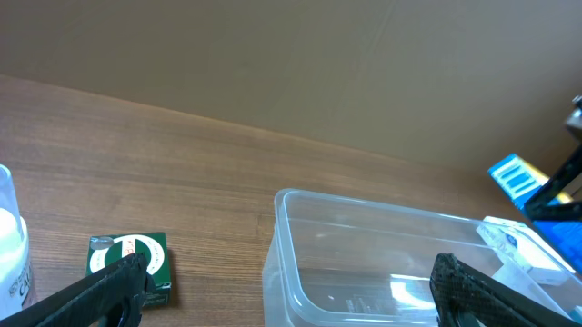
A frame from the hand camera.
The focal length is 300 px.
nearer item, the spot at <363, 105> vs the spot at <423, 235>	spot at <423, 235>
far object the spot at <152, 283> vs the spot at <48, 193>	spot at <48, 193>
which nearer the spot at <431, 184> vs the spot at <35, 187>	spot at <35, 187>
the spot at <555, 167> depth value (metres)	0.787
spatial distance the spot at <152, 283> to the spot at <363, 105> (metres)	0.507
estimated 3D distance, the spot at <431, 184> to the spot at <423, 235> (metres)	0.335
